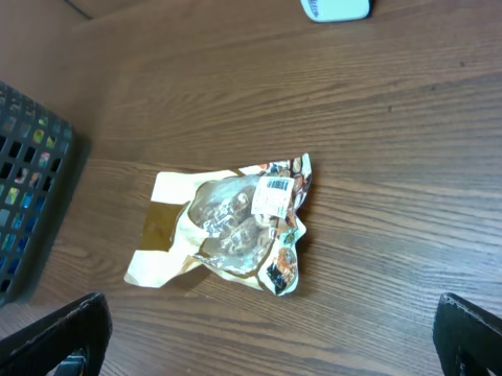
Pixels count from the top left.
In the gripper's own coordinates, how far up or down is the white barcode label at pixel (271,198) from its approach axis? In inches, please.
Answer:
Down by 4 in.
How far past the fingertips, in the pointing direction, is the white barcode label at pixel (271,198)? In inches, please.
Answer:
Approximately 10 in.
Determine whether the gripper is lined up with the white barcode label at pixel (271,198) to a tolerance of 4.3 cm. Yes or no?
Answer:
no
